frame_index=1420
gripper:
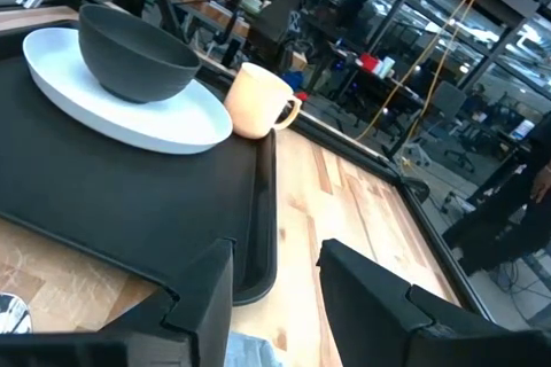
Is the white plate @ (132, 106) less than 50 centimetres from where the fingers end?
yes
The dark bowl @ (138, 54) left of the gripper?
yes
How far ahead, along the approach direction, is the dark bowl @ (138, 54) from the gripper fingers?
32.2 centimetres ahead.
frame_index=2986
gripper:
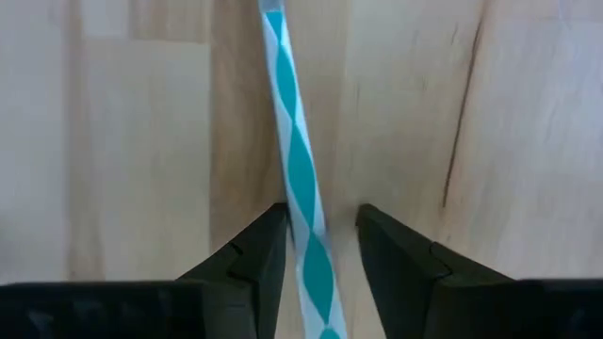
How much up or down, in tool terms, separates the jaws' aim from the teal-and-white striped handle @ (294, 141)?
Shift 2.9 centimetres up to line up.
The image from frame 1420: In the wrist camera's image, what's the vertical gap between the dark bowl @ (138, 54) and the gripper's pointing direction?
The dark bowl @ (138, 54) is 5.9 centimetres up.
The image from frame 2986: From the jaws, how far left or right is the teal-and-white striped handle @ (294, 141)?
Roughly 1.2 centimetres to the left for the teal-and-white striped handle @ (294, 141).
